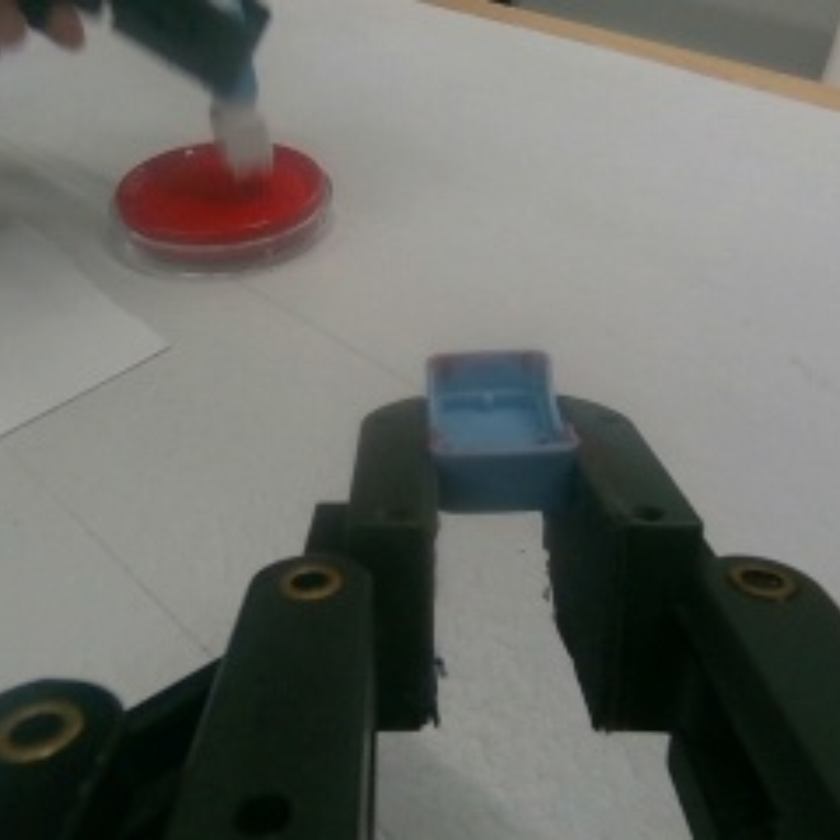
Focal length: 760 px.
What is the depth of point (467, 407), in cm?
10.4
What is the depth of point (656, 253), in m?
0.276
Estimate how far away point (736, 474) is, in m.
0.197
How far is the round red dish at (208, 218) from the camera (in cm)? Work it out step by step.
Physical size ≈ 7.4 cm
Edges: (117, 206), (327, 206)
Apparent size = 327 − 117 = 210 px
Distance = focal length × physical size ÷ apparent size = 760 × 7.4 ÷ 210 = 26.8 cm
